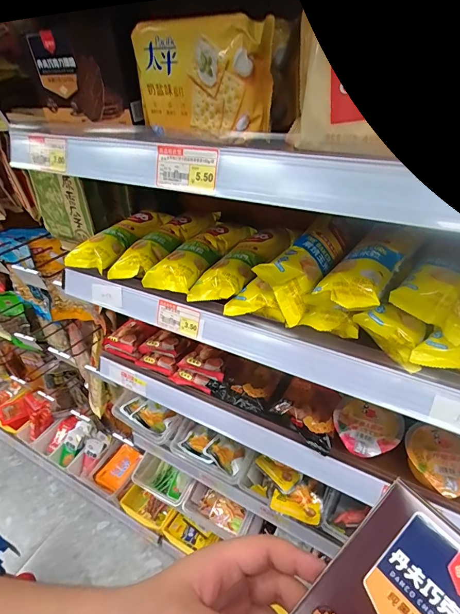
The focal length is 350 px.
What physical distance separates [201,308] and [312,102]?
26.7cm

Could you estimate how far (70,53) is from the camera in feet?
1.428

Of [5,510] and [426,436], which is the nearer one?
[426,436]

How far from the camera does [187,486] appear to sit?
881 mm

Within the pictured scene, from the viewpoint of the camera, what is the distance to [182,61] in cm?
32.2

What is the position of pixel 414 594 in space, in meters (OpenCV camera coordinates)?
(0.097, 0.150, 0.180)

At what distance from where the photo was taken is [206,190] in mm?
335

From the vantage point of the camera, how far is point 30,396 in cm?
158.9

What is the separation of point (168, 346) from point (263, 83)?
424 millimetres

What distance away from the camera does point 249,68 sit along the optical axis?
0.297m

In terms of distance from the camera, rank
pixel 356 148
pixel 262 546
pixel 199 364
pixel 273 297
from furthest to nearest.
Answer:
pixel 199 364
pixel 273 297
pixel 356 148
pixel 262 546

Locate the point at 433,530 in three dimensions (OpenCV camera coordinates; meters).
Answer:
(0.112, 0.123, 0.189)

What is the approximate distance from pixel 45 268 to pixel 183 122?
67.5 cm

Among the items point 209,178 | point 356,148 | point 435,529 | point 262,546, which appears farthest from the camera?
point 209,178

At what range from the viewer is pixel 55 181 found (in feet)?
2.105

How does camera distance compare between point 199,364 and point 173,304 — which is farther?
point 199,364

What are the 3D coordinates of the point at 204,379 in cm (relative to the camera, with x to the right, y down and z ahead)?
(-4.4, 12.5, 60.1)

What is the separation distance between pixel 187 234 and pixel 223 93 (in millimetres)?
283

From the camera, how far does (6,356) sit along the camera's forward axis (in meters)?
1.417

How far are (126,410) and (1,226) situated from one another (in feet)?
1.929

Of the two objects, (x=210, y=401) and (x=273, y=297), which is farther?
(x=210, y=401)

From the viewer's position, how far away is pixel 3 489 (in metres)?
1.483

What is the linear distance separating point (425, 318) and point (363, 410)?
0.660 ft
